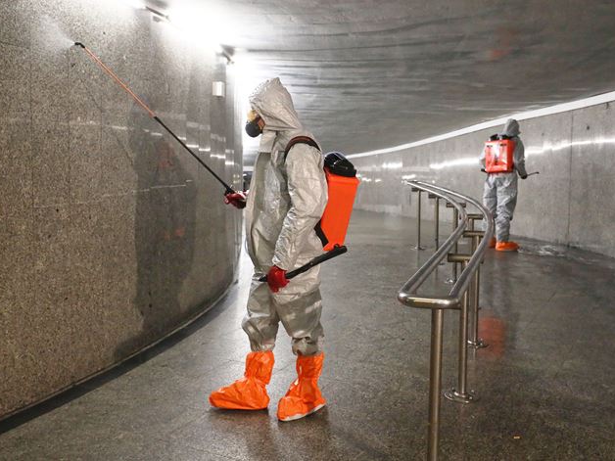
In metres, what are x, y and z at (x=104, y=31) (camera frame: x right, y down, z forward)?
(-1.29, -1.26, 3.59)

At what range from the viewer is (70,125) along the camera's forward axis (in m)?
3.27

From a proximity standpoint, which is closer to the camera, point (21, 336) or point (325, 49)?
point (21, 336)

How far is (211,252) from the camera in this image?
5.57 m

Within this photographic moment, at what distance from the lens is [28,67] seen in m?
2.97

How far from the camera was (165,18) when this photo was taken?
14.6ft

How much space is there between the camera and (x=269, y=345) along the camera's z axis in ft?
10.4

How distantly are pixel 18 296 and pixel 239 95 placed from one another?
5.24 meters

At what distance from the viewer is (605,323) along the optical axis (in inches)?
192

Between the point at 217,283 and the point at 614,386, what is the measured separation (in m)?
3.80

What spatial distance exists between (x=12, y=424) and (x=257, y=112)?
206 centimetres

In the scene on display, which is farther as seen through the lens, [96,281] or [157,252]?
[157,252]

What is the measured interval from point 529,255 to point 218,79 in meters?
5.77

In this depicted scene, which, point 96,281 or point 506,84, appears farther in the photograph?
point 506,84

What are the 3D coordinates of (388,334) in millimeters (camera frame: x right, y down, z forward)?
(671, 861, 4614)

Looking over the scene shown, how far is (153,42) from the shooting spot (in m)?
4.22

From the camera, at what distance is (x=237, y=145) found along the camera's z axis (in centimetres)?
819

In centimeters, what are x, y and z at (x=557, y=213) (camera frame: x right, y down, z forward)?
(463, -31, 1019)

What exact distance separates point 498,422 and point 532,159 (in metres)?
9.23

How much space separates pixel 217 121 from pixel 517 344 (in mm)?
3630

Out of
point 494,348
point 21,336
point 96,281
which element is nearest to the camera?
point 21,336

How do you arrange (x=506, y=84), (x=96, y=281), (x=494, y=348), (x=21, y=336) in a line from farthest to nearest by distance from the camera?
1. (x=506, y=84)
2. (x=494, y=348)
3. (x=96, y=281)
4. (x=21, y=336)

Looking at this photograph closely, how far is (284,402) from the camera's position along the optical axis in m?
3.03
